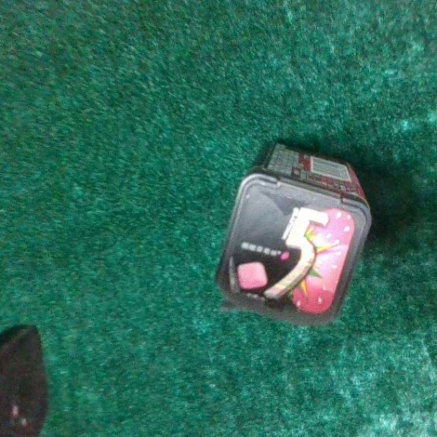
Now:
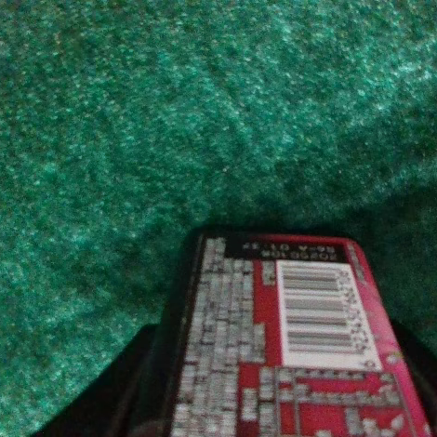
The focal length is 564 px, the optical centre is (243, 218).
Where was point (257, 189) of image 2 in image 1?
[306, 129]
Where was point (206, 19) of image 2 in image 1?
[293, 38]
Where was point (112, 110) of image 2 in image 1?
[239, 79]
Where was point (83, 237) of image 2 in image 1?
[210, 148]
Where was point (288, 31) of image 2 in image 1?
[332, 48]
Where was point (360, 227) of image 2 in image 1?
[359, 157]
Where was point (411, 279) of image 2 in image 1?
[385, 192]
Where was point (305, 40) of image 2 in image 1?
[340, 53]
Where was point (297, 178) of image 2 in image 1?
[328, 125]
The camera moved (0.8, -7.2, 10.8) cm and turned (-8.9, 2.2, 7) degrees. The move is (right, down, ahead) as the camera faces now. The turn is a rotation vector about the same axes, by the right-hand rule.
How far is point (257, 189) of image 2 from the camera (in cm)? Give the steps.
Same point in image 1: (306, 129)
Lens distortion: small
With the camera's turn undone = (306, 129) rotated by (8.9, -2.2, -7) degrees = (269, 31)
Parallax in y = 31 - 189 = -158 px
Pixels from centre = 31 - 218 = -187 px
Depth = (focal length · move down - pixels from centre · move ahead) / parallax = (564 · (-7.2) - (-187) · 10.8) / (-158) = (-4060.8 - (-2019.6)) / (-158) = -2041.2 / (-158) = 12.9 cm
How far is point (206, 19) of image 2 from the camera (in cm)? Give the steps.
Same point in image 1: (293, 38)
Lens distortion: small
With the camera's turn undone = (293, 38) rotated by (8.9, -2.2, -7) degrees = (245, -68)
Parallax in y = -68 - 19 = -87 px
Pixels from centre = -68 - 218 = -286 px
Depth = (focal length · move down - pixels from centre · move ahead) / parallax = (564 · (-7.2) - (-286) · 10.8) / (-87) = (-4060.8 - (-3088.8)) / (-87) = -972 / (-87) = 11.2 cm
